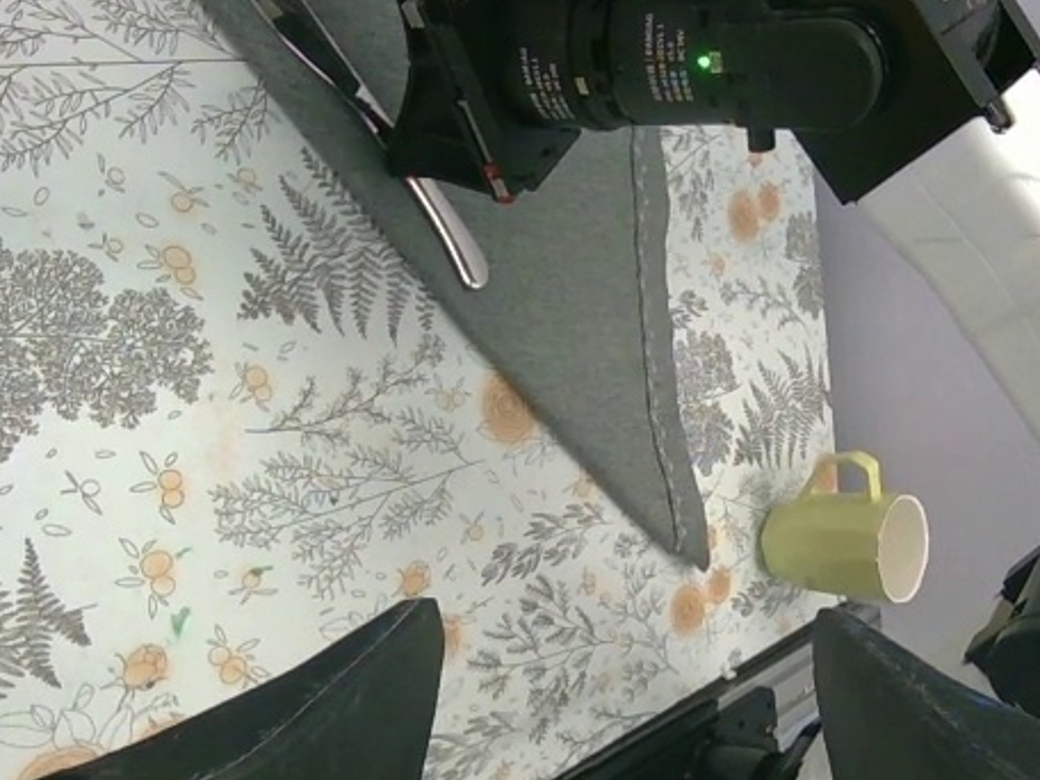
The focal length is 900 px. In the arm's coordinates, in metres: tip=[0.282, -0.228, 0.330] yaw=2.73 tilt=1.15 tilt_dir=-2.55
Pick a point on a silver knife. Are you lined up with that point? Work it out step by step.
Silver knife: pixel (327, 55)
Spot straight below the gripper: (27, 559)
Offset right in the image ≈ 0.115 m
Offset up in the image ≈ 0.237 m
Image right, in the arm's axes = (cos(yaw), sin(yaw)) = (cos(2.73), sin(2.73)) = (-0.916, 0.400)
Image up, in the arm's axes = (-sin(yaw), cos(yaw)) = (-0.400, -0.916)
Move = offset right * image right + offset up * image up = 0.115 * (-0.916, 0.400) + 0.237 * (-0.400, -0.916) = (-0.200, -0.171) m
Goal = tip + move = (0.282, -0.228) + (-0.200, -0.171) = (0.082, -0.399) m
Length of the move = sqrt((-0.200)^2 + (-0.171)^2) = 0.263 m
Lined up (within 0.02 m)? 0.263 >= 0.02, so no
